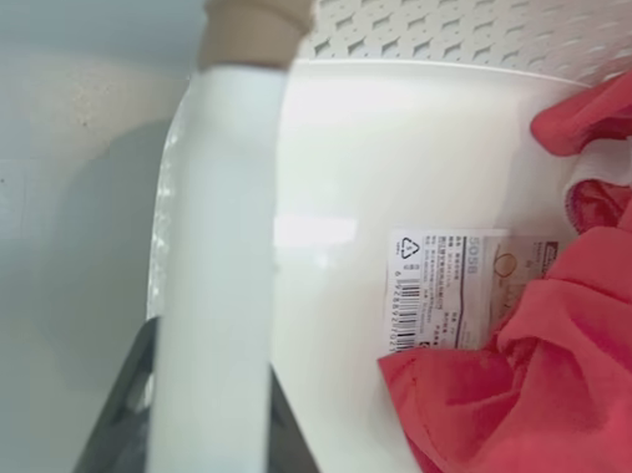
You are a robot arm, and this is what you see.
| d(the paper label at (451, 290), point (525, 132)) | 0.067m |
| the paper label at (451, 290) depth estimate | 0.253m |
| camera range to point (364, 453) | 0.238m |
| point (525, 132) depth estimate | 0.261m |
